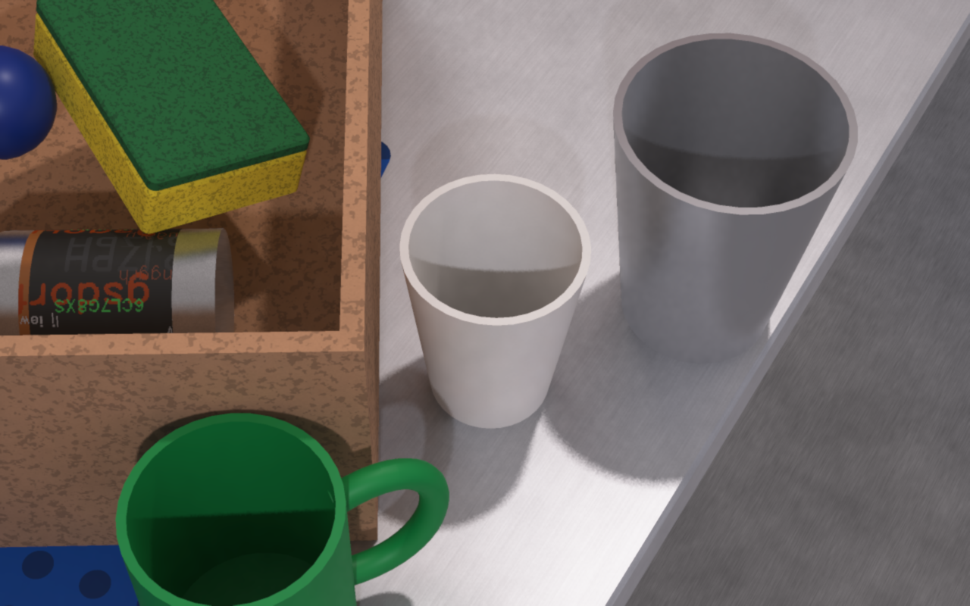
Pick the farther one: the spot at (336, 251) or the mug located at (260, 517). The spot at (336, 251)
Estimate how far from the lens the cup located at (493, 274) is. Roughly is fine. About 590 millimetres
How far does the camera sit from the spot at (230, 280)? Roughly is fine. About 600 millimetres
